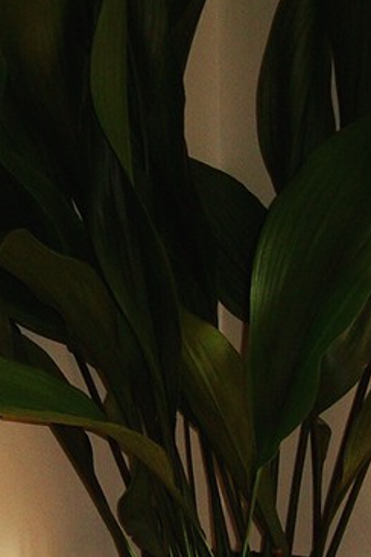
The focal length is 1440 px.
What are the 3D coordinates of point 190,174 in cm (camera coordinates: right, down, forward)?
(0, -9, 126)

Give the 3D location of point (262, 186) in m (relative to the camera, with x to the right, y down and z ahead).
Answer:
(0.08, -0.10, 1.54)

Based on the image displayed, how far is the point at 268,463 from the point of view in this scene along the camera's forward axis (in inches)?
48.5

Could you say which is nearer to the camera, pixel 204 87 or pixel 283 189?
pixel 283 189

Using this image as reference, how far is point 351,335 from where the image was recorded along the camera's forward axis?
1.29m

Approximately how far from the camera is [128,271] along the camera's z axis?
1.19 m

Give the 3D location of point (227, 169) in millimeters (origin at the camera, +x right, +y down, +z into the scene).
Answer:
(46, -119, 1574)

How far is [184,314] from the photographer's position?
1193 millimetres

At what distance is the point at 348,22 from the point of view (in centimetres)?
130

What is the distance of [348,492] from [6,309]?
43cm

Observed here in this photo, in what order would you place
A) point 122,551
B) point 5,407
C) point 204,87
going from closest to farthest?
point 5,407 → point 122,551 → point 204,87

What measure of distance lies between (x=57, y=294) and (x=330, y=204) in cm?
23

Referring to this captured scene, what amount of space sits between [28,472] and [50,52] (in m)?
0.43

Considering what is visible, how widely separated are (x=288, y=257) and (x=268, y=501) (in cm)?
25

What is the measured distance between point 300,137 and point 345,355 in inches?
8.2

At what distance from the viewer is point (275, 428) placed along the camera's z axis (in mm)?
1164

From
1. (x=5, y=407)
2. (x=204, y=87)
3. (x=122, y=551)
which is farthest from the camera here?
(x=204, y=87)

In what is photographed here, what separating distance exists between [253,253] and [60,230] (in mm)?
224

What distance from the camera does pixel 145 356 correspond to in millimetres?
1217

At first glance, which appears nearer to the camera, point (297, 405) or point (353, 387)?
point (297, 405)

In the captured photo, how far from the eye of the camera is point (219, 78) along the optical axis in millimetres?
1580

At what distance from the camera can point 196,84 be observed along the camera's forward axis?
5.11 ft
